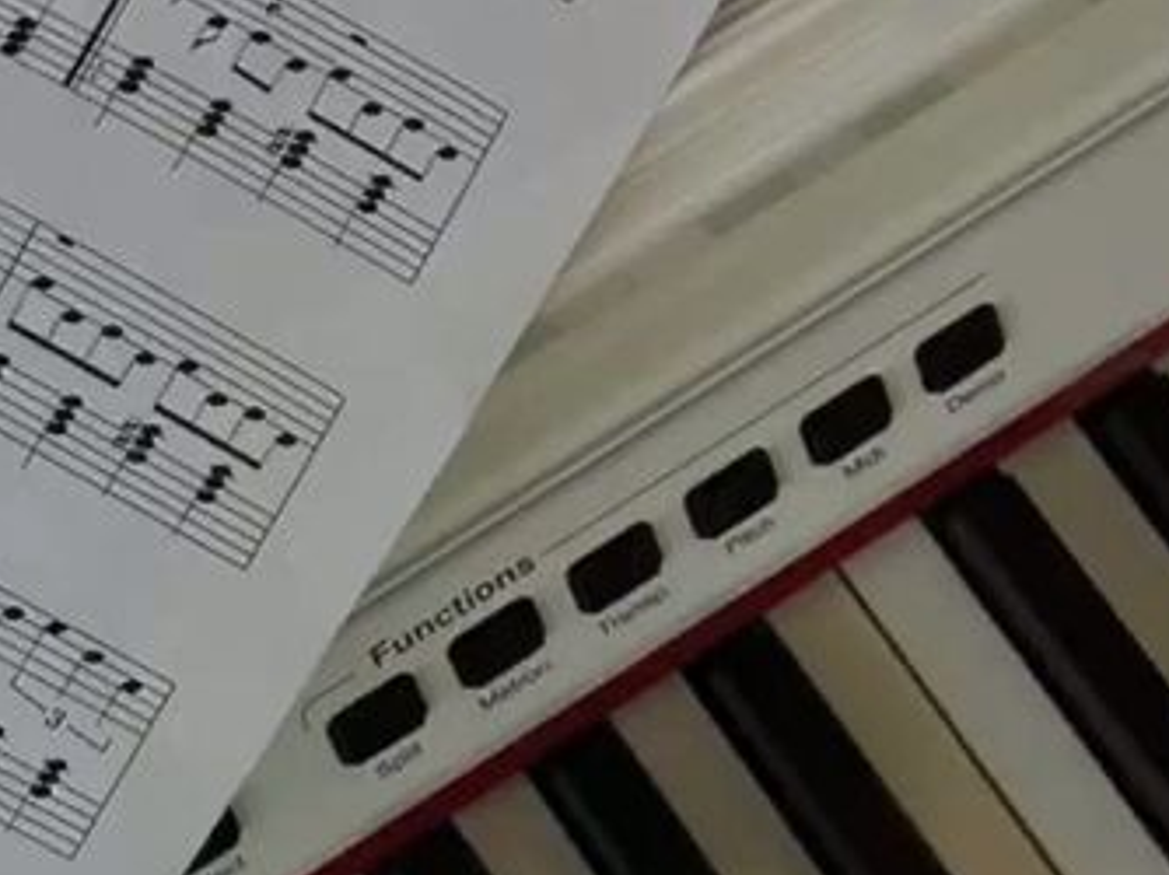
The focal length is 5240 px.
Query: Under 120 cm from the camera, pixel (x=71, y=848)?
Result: yes
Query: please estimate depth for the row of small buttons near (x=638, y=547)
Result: 70.7 cm
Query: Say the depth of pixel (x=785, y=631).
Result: 74.2 cm
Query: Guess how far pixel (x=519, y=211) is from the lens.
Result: 63.5 cm
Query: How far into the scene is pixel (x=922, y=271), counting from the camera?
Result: 71.7 cm
